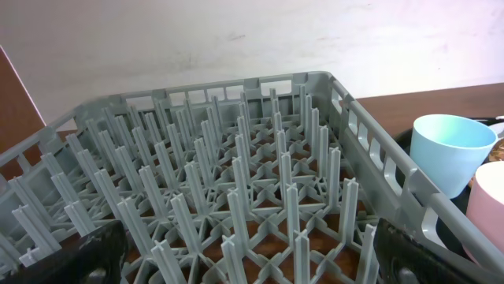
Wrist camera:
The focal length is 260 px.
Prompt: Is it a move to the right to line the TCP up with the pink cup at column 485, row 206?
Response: yep

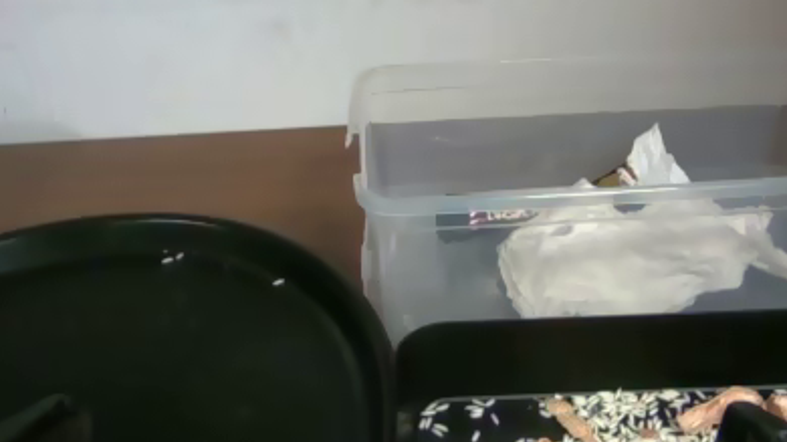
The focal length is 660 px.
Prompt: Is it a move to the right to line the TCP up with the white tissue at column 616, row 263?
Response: yep

